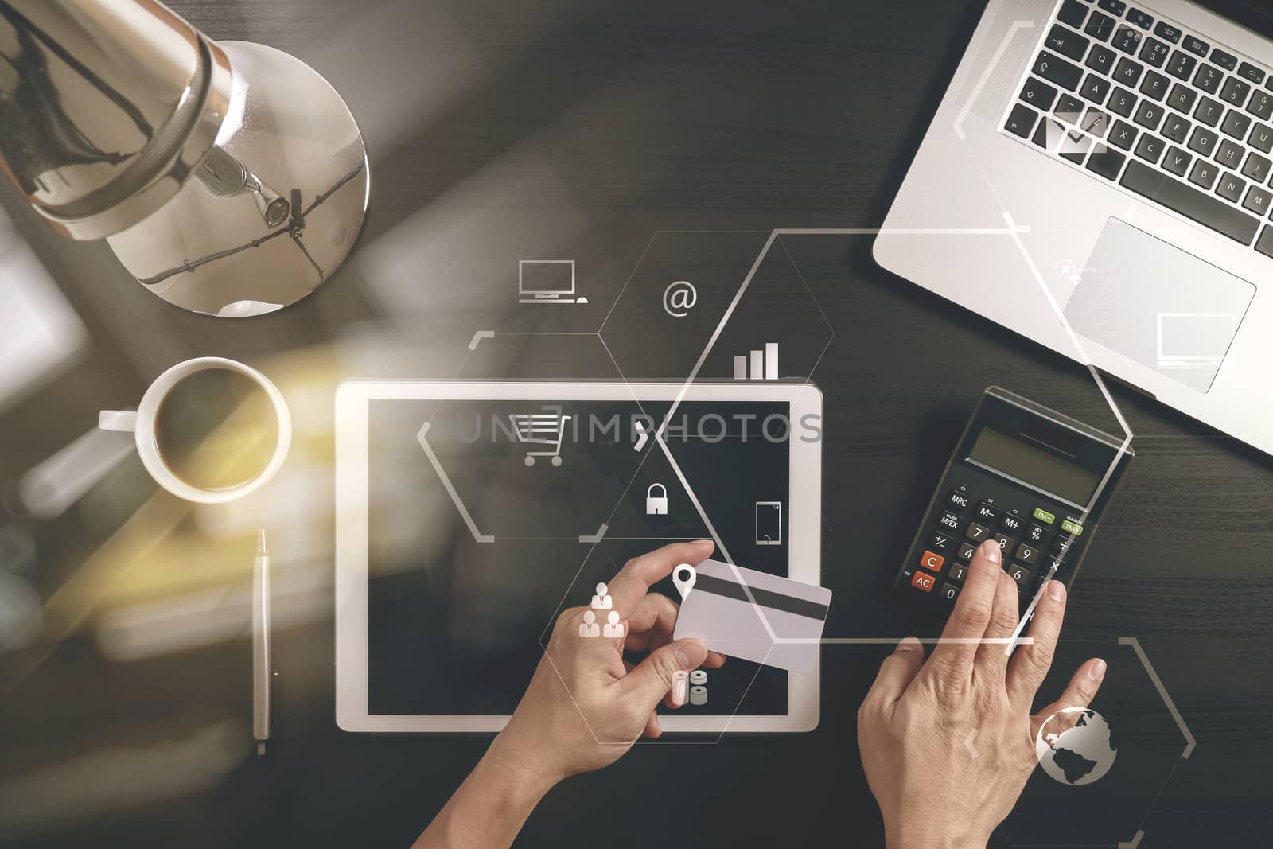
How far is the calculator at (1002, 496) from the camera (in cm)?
69.7
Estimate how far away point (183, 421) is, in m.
0.654
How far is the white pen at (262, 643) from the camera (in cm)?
70.5
